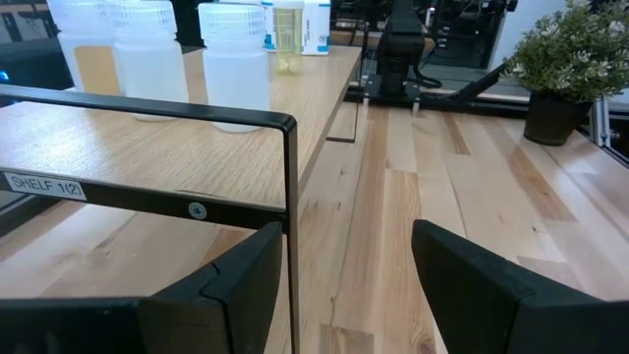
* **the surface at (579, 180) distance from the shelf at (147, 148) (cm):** 54
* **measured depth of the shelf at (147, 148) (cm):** 15
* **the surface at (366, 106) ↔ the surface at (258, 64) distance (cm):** 56
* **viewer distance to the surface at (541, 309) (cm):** 5
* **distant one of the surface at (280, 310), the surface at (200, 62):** surface at (200, 62)
